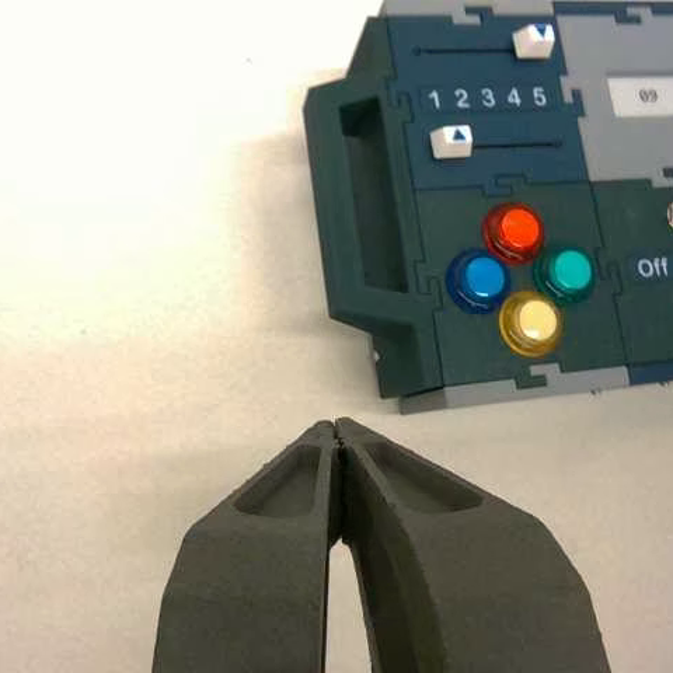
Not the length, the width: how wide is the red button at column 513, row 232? Approximately 2.9 cm.
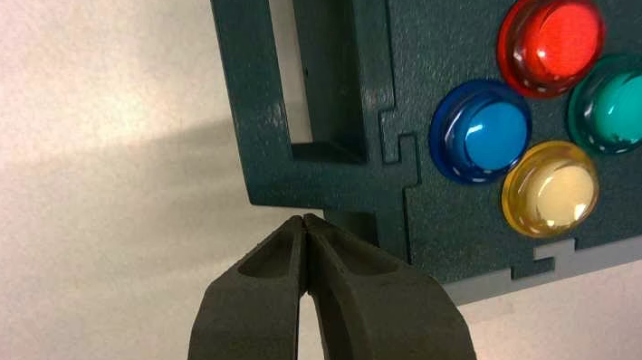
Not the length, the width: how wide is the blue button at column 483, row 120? Approximately 3.0 cm.
